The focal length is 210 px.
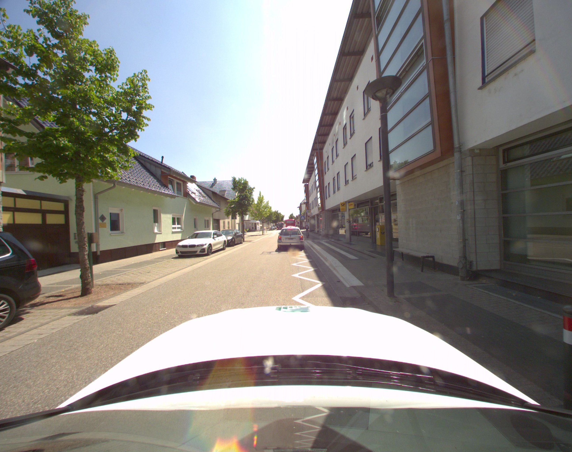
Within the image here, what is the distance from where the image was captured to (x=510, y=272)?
4.67 metres

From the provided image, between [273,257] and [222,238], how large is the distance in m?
5.76

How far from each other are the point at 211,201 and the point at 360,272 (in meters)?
22.9

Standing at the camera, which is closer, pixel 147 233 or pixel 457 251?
pixel 457 251

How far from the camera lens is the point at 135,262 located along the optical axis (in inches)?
418

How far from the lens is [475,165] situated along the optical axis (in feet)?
16.4

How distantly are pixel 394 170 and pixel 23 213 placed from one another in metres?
14.1

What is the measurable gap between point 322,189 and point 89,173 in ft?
71.8

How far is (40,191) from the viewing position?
10147 mm

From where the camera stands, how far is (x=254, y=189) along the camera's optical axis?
78.3ft

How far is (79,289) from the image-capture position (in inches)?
238

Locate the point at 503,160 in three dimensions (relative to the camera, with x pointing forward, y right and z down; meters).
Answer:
(4.98, 4.98, -1.48)

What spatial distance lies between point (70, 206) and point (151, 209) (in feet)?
15.0

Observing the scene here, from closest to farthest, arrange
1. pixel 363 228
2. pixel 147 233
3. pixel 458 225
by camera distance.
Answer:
pixel 458 225 < pixel 147 233 < pixel 363 228

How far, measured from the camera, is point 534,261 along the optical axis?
15.2 ft

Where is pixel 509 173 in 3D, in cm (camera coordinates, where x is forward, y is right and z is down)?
(497, 509, -117)

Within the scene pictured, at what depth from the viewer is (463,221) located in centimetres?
517

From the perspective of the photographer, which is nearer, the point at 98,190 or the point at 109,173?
the point at 109,173

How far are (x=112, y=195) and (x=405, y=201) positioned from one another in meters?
14.1

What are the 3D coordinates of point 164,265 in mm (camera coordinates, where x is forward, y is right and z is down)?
(9534, -5615, 1780)

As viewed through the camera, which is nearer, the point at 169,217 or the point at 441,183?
the point at 441,183

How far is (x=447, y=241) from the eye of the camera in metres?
5.77

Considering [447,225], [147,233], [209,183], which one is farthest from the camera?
[209,183]
